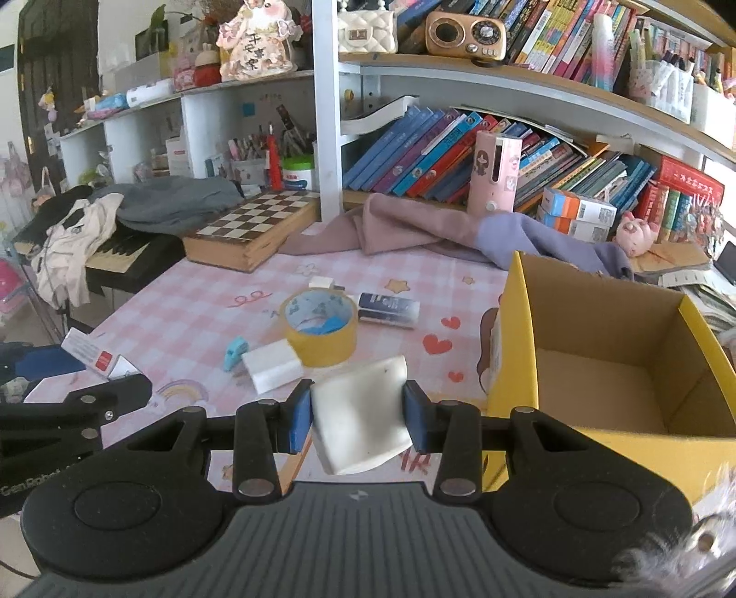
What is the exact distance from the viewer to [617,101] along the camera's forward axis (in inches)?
14.66

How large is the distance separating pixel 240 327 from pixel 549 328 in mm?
375

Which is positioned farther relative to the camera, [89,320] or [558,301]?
[89,320]

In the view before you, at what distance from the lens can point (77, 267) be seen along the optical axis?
54.2cm

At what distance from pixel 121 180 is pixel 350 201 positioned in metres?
0.855

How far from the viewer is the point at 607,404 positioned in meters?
0.295

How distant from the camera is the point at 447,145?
1.955 feet

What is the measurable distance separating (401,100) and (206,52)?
0.489 meters

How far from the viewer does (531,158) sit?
0.547 metres

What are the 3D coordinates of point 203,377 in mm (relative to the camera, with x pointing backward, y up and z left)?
(-343, -77, 167)

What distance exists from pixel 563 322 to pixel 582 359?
6.4cm

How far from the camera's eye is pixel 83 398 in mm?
112

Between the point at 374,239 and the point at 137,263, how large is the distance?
1.415ft

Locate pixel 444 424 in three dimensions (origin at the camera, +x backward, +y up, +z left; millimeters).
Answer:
(-93, -34, -26)

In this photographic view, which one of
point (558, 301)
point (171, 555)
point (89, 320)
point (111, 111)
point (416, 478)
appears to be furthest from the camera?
point (89, 320)

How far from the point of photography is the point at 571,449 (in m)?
0.066

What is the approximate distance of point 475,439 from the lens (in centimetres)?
7.4

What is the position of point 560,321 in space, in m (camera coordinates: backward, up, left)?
(-0.342, -0.017, -0.233)

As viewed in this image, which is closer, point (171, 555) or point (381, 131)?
point (171, 555)

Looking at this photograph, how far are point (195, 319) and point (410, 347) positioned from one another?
11.10 inches

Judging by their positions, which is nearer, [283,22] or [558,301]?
[558,301]

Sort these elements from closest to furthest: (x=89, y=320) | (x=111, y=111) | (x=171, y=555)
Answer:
1. (x=171, y=555)
2. (x=111, y=111)
3. (x=89, y=320)

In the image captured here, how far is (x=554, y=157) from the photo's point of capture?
0.535m
